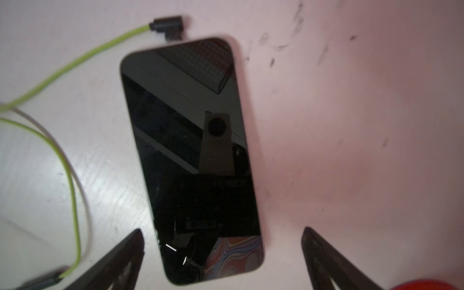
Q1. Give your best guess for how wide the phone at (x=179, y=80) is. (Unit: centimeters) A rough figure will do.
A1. Around 7 cm

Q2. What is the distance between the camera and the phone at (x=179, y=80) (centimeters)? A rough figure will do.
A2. Around 10 cm

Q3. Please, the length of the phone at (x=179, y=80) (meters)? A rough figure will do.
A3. Around 0.15 m

